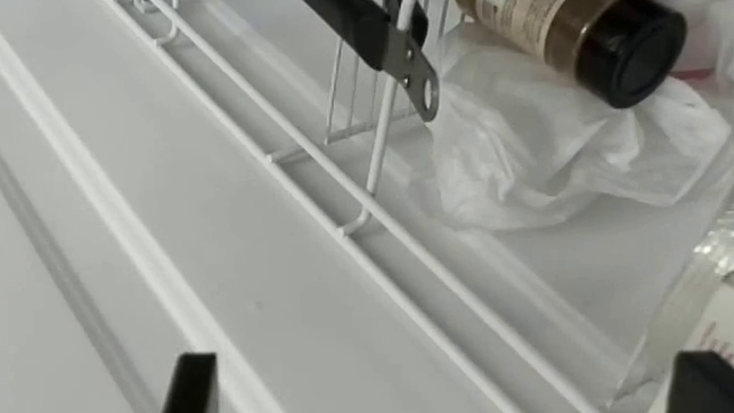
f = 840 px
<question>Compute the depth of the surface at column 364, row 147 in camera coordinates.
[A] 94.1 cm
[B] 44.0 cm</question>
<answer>B</answer>
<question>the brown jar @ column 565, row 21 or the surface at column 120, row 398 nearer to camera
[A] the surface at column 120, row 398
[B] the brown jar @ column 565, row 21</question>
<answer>A</answer>
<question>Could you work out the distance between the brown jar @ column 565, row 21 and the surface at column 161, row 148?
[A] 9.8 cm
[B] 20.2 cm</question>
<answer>B</answer>
